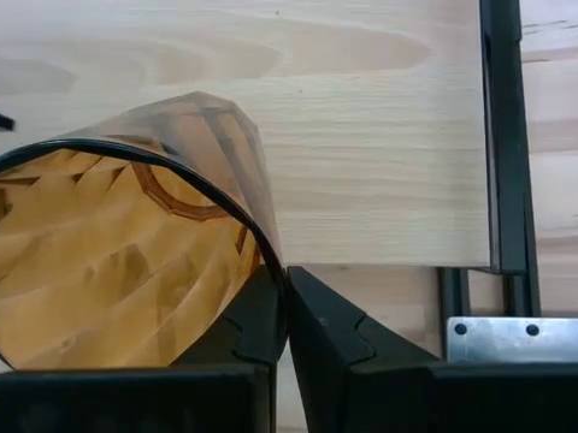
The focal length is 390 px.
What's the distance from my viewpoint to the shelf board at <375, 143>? around 9 in
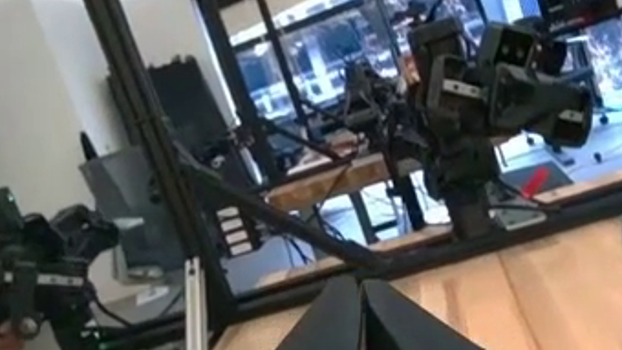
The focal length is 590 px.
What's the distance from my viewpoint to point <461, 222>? around 30 in
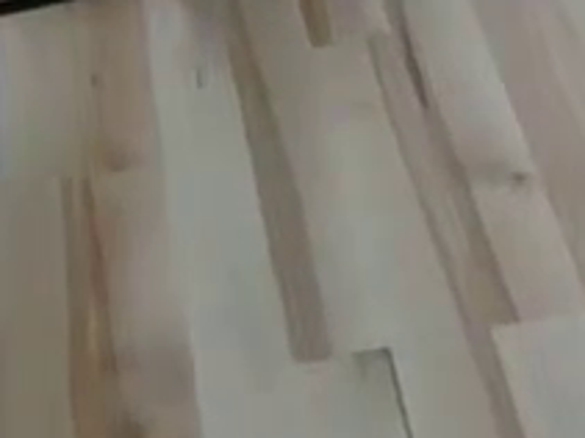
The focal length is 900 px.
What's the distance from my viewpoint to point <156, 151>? around 19 in
